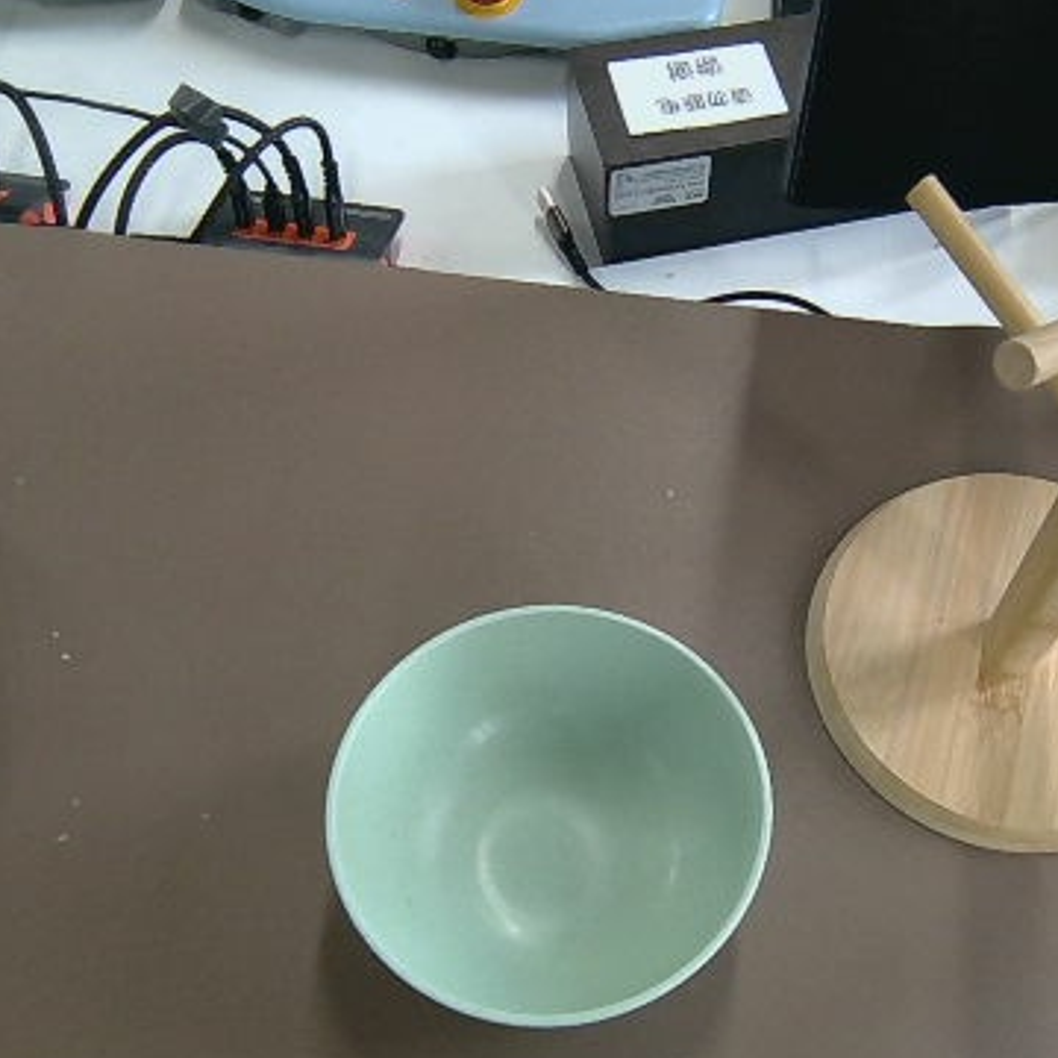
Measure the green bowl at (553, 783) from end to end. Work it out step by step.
Real size ≈ 13.3 cm
Opposite edges: (327, 815), (771, 815)
Size in pixels = 771 − 327 = 444 px
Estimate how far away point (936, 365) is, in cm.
56.0
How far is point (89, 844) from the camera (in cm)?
45.4
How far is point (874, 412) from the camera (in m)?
0.548
